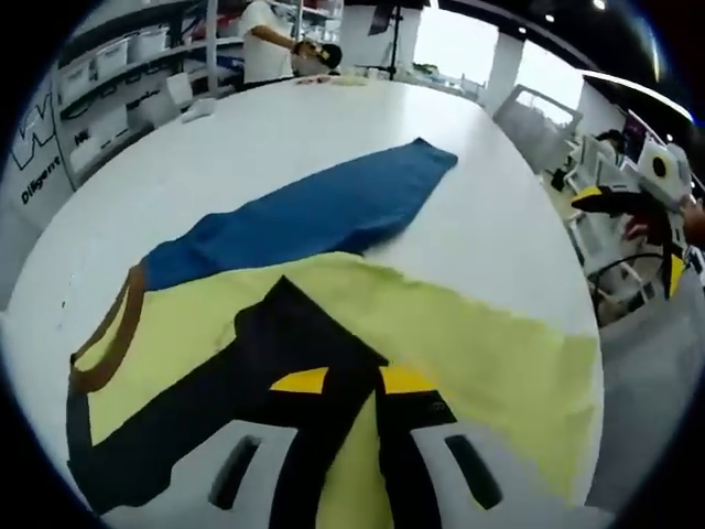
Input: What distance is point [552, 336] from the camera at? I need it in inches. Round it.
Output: 5 in.
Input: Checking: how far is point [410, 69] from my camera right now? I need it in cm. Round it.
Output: 229 cm.
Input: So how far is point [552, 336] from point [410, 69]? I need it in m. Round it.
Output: 3.47 m.
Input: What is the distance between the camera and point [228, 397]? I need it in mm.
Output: 100 mm.
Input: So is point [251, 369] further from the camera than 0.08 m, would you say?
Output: Yes.
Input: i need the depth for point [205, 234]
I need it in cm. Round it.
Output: 17 cm.
